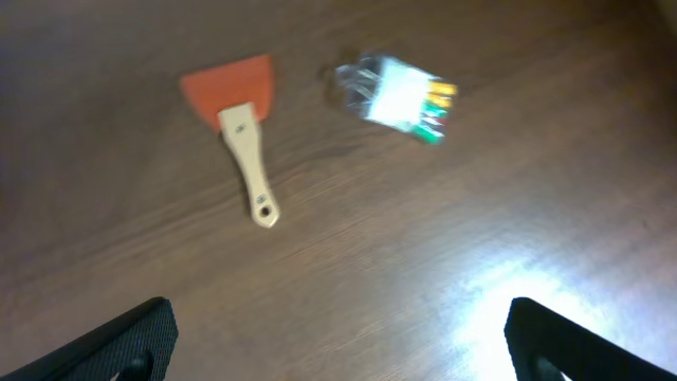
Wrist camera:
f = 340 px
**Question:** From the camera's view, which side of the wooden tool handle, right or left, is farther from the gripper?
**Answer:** Left

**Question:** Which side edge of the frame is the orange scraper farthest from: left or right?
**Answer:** Right

